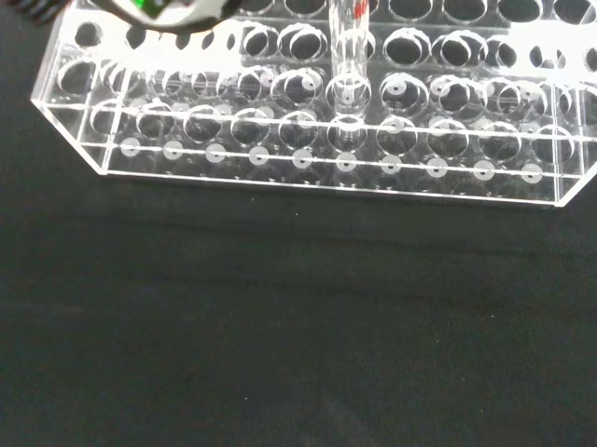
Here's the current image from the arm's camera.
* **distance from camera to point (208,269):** 11.7 inches
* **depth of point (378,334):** 11.0 inches
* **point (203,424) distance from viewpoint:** 10.6 inches
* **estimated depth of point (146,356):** 11.1 inches
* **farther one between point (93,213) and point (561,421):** point (93,213)
